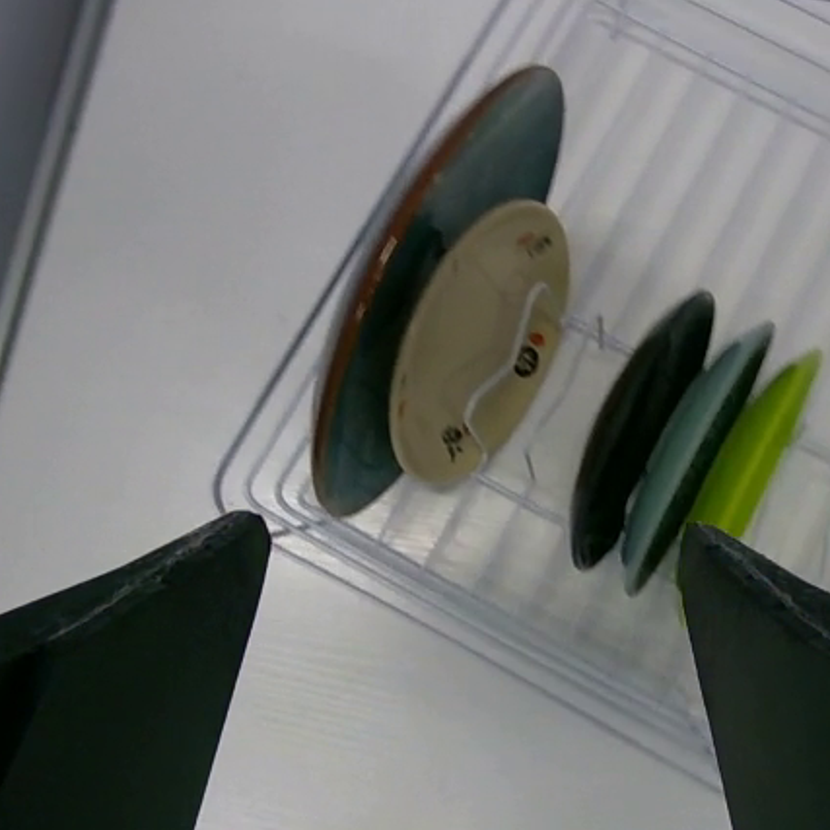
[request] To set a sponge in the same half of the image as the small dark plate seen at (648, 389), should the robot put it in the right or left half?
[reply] right
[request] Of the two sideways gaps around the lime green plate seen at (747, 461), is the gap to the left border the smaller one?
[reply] no
